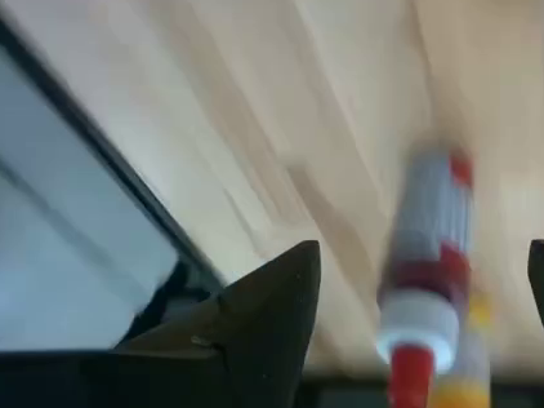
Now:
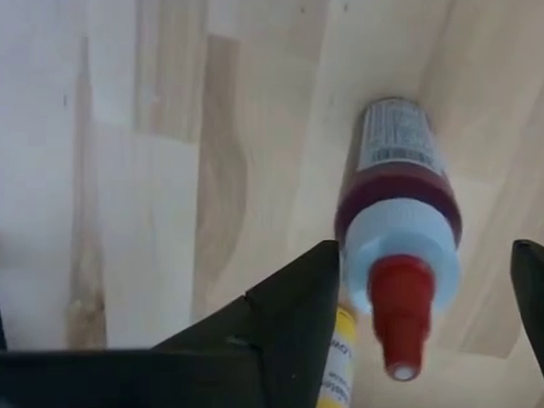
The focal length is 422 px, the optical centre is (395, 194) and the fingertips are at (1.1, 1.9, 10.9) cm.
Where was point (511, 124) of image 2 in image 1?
[535, 125]
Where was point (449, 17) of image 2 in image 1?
[430, 68]
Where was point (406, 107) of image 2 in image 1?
[431, 149]
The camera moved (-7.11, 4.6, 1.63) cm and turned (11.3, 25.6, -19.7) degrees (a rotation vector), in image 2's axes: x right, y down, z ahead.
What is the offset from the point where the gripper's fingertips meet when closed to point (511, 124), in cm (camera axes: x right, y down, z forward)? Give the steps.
Same point in image 1: (535, 125)
Lens distortion: small
With the camera's turn undone = (535, 125) rotated by (-11.3, -25.6, 19.7) degrees = (344, 227)
Shift in x = 344 - 511 = -167 px
Pixels from centre = 344 - 395 = -51 px
Depth = (focal length * move right - pixels from centre * move ahead) / shift = (422 * (-7.11) - (-51) * 1.63) / (-167) = (-3000.42 - (-83.13)) / (-167) = -2917.29 / (-167) = 17.5 cm
Right of the camera = (x - centre x) * depth / focal length = (511 - 395) * 17.5 / 422 = 4.8 cm
Down from the camera = (y - centre y) * depth / focal length = (124 - 194) * 17.5 / 422 = -2.9 cm
Offset = (right, down, depth) - fingertips = (4.8, -2.9, 17.5) - (1.1, 1.9, 10.9) = (3.7, -4.8, 6.6) cm
Would closing now pinch that exact spot? no
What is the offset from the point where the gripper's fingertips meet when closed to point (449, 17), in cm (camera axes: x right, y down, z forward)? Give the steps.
Same point in image 1: (430, 68)
Lens distortion: small
With the camera's turn undone = (430, 68) rotated by (-11.3, -25.6, 19.7) degrees = (268, 137)
Shift in x = 268 - 449 = -181 px
Pixels from centre = 268 - 395 = -127 px
Depth = (focal length * move right - pixels from centre * move ahead) / shift = (422 * (-7.11) - (-127) * 1.63) / (-181) = (-3000.42 - (-207.01)) / (-181) = -2793.41 / (-181) = 15.4 cm
Right of the camera = (x - centre x) * depth / focal length = (449 - 395) * 15.4 / 422 = 2.0 cm
Down from the camera = (y - centre y) * depth / focal length = (17 - 194) * 15.4 / 422 = -6.5 cm
Offset = (right, down, depth) - fingertips = (2.0, -6.5, 15.4) - (1.1, 1.9, 10.9) = (0.9, -8.4, 4.5) cm
Would closing now pinch that exact spot? no
